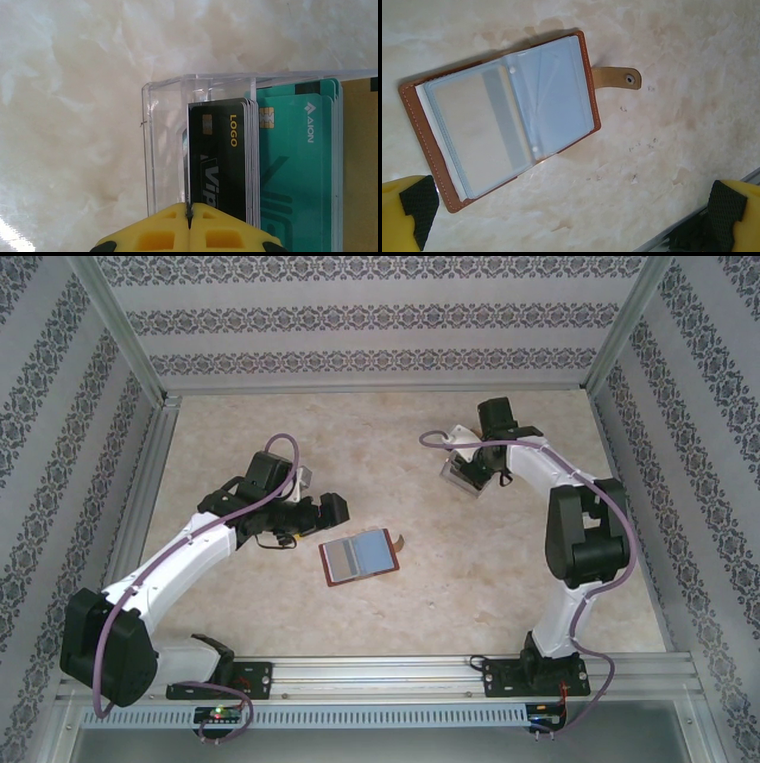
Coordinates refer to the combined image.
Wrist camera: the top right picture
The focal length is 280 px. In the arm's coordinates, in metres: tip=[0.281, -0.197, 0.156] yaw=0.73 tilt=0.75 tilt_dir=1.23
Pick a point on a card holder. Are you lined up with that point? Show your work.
Card holder: pixel (501, 123)
Going straight down, the gripper lands at: (454, 119)
Error right in the picture ≈ 0.035 m
Error up in the picture ≈ -0.007 m
Picture right, in the arm's axes = (cos(yaw), sin(yaw)) = (cos(0.73), sin(0.73)) = (0.745, 0.667)
Picture up, in the arm's axes = (-sin(yaw), cos(yaw)) = (-0.667, 0.745)
Move = error right × picture right + error up × picture up = 0.035 × (0.745, 0.667) + (-0.007) × (-0.667, 0.745) = (0.031, 0.018) m
Goal = tip + move = (0.281, -0.197) + (0.031, 0.018) = (0.312, -0.179) m
Length of the move = √(0.031² + 0.018²) = 0.036 m
Lined up (within 0.02 m)? 0.036 ≥ 0.02, so no
